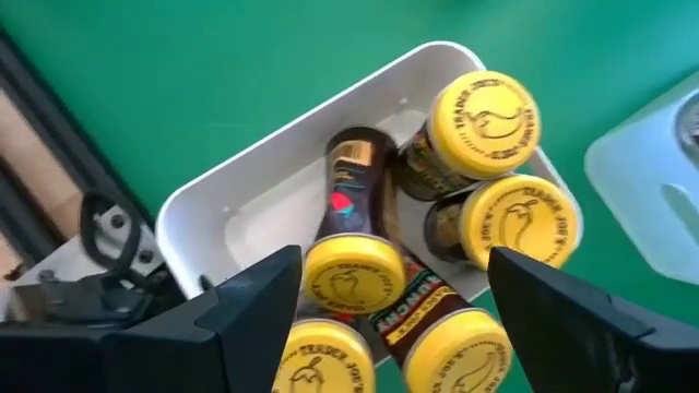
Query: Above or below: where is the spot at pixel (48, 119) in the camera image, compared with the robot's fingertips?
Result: above
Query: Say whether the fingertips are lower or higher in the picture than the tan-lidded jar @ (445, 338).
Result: higher
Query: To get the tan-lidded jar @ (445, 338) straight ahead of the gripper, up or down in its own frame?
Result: down
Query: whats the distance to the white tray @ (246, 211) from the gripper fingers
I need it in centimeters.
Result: 16.6
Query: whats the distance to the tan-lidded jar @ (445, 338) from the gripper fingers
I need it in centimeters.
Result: 5.6
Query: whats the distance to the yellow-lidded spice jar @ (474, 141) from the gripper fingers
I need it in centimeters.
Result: 7.3
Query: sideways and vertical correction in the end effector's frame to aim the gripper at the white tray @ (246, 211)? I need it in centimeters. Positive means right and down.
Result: -8.6, 3.8
